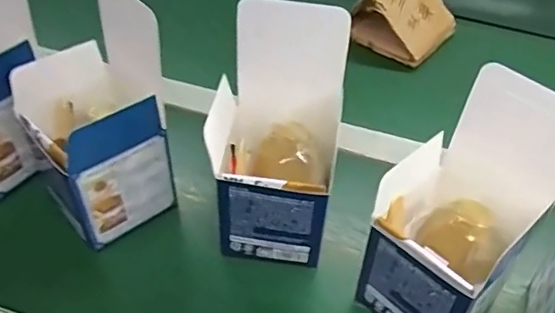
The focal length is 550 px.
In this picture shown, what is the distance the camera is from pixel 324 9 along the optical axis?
386 millimetres

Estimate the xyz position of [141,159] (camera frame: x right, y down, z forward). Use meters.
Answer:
(-0.105, 0.002, 0.431)

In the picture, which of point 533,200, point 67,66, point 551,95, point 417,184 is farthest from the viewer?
point 67,66

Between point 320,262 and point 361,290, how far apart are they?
0.051m

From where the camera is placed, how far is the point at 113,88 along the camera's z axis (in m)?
0.487

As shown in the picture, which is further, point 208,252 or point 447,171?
point 208,252

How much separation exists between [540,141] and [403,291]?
0.134 metres

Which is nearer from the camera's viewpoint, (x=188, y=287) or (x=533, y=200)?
(x=533, y=200)

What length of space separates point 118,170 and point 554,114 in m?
0.304

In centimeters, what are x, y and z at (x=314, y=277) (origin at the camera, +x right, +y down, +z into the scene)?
(3.1, 10.3, 45.8)

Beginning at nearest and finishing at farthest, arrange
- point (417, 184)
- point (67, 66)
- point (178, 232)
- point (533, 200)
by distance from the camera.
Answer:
point (533, 200) → point (417, 184) → point (67, 66) → point (178, 232)

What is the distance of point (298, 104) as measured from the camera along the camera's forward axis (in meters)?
0.432

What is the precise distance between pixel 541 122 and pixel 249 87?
214 mm

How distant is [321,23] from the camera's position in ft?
1.289

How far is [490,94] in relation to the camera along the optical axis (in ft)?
1.146

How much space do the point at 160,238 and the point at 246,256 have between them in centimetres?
9.8

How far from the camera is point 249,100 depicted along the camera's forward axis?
17.42 inches

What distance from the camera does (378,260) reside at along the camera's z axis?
383mm

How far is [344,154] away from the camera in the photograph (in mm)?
436

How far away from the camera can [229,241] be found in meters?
0.439

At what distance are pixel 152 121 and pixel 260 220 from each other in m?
0.109

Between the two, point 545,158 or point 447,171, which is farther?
point 447,171

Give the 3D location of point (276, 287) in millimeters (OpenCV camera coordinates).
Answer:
(-1, 113, 468)
